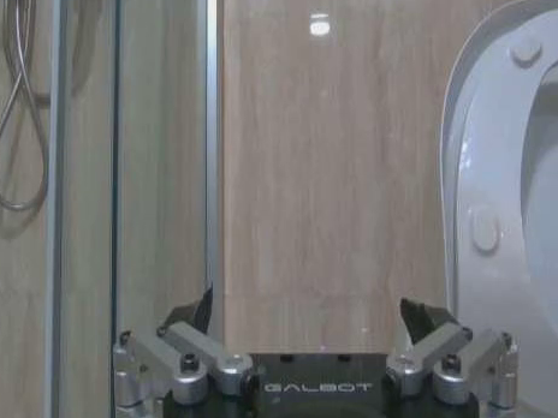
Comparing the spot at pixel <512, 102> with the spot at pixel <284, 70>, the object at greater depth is the spot at pixel <284, 70>.
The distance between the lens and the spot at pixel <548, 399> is 17.9 in.
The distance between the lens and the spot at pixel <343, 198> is 32.3 in.
